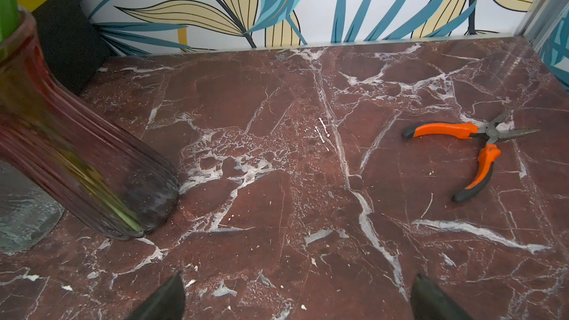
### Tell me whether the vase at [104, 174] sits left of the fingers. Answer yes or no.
yes

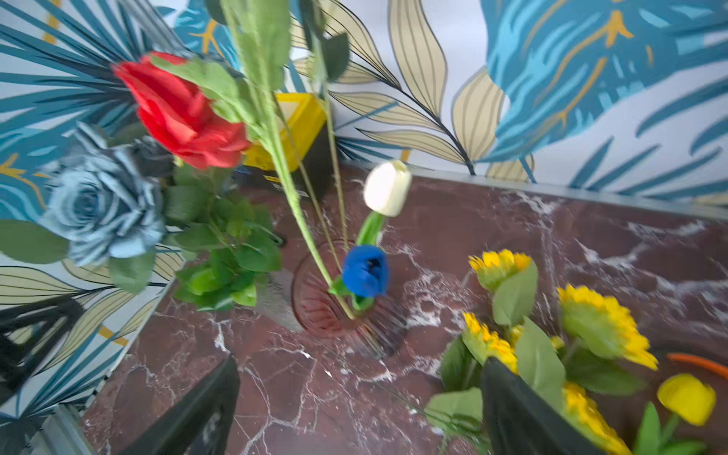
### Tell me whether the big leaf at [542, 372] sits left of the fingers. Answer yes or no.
no

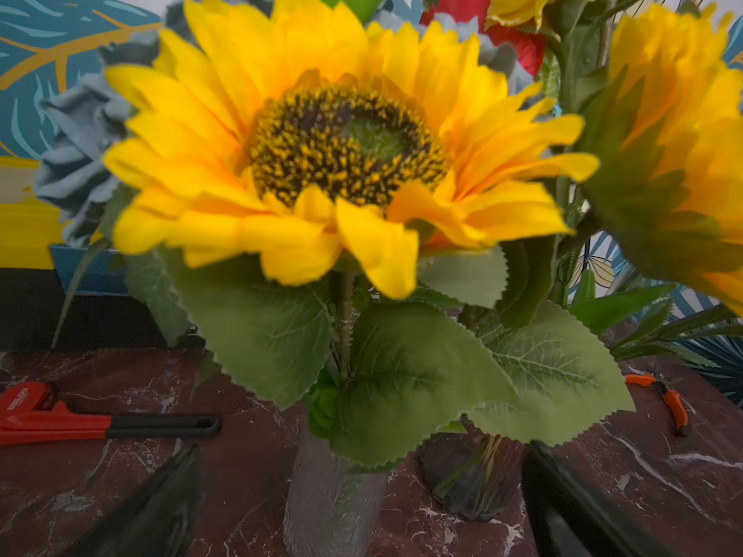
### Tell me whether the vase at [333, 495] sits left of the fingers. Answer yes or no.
yes

